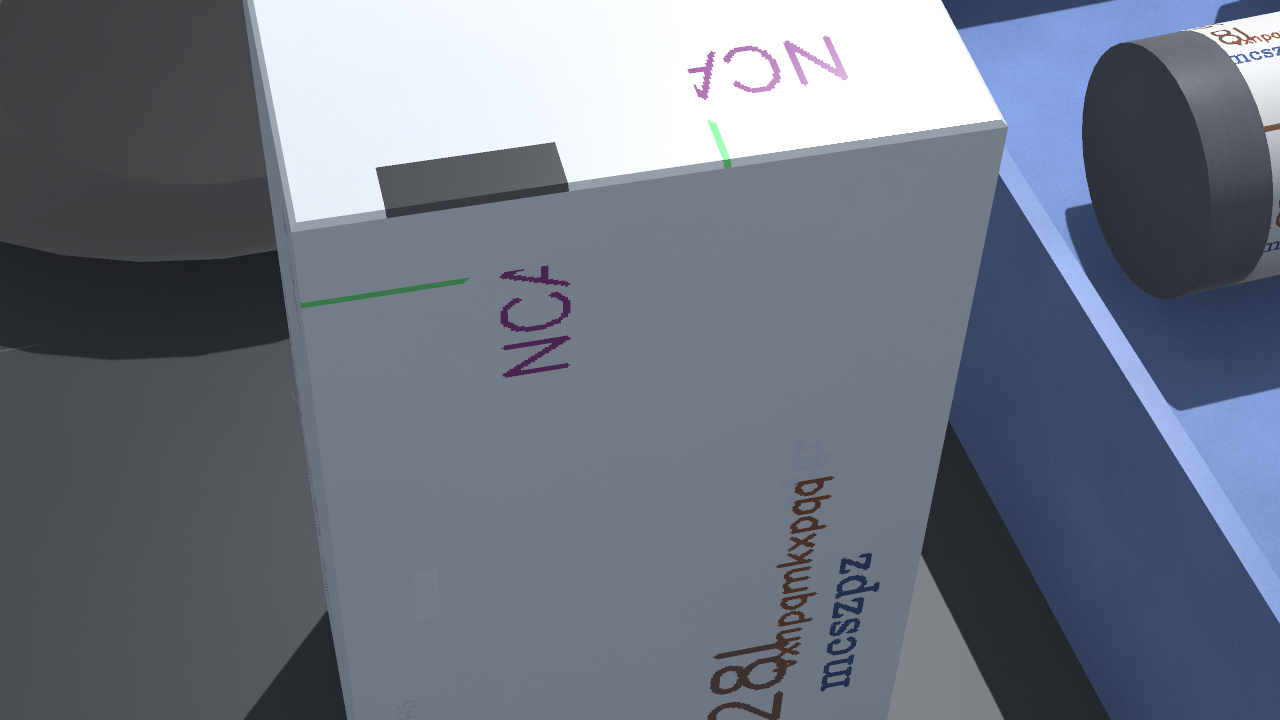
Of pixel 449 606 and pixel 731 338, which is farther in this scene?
pixel 449 606

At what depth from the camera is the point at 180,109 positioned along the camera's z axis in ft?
1.761

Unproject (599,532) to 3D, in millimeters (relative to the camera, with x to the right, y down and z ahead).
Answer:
(-6, 26, 329)

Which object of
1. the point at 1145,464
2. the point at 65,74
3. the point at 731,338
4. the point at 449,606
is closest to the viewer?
the point at 731,338

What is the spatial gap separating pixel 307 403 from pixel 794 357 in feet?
0.249

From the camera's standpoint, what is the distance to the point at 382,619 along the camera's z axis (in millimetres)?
332

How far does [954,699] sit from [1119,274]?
0.420 ft

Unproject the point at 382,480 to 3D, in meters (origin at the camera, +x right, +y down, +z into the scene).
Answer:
(-0.037, 0.017, 0.307)

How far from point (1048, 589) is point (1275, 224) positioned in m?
0.097

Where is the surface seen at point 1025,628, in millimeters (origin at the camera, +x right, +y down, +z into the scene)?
(79, 55, 442)

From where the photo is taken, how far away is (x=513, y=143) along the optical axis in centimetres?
27.9

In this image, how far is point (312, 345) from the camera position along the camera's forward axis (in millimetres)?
284

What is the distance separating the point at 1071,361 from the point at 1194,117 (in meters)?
0.081

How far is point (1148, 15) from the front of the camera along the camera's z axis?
0.574 meters

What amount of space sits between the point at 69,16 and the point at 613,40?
0.307m

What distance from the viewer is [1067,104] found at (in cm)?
54.8

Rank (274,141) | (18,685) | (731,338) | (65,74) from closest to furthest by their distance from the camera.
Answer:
(274,141) → (731,338) → (18,685) → (65,74)

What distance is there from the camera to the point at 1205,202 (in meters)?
0.464

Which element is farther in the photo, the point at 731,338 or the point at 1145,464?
the point at 1145,464

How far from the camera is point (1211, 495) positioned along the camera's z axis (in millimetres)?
371

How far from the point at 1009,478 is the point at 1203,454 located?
0.050 meters

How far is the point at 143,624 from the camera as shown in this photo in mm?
437
